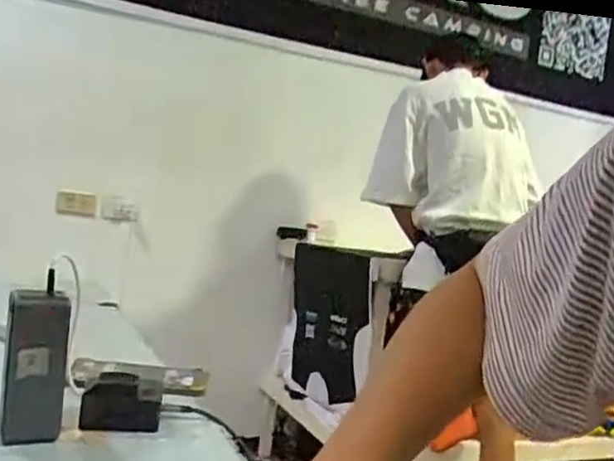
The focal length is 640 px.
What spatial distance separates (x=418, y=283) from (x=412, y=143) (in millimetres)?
354

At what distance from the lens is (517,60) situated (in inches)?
94.50

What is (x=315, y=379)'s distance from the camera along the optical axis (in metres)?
1.970

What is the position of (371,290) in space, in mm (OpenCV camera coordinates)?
(173, 160, 1710)

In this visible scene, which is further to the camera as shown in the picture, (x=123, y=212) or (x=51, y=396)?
(x=123, y=212)

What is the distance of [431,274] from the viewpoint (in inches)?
64.87

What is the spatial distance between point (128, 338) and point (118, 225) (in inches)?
38.60

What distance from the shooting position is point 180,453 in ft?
1.947

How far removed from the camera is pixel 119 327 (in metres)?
1.272

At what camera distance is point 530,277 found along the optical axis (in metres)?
0.338

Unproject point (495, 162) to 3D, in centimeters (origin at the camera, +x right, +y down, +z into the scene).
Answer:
(47.4, -17.0, 160.9)

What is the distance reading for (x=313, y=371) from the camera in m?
2.018

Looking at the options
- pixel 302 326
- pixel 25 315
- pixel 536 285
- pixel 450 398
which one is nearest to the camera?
pixel 536 285

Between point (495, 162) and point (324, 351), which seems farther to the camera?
point (324, 351)

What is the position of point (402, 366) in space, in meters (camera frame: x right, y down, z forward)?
(0.057, 0.082, 0.383)

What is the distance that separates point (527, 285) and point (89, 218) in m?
1.963

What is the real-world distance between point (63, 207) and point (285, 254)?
28.87 inches

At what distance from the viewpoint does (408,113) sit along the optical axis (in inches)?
60.12

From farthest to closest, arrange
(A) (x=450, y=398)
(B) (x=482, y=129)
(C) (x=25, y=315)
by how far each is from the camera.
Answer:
1. (B) (x=482, y=129)
2. (C) (x=25, y=315)
3. (A) (x=450, y=398)

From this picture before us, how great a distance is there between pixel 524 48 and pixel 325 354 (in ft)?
4.519

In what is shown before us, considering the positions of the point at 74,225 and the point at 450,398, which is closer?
the point at 450,398

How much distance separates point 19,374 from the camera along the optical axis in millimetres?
563

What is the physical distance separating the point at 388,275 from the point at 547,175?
515mm
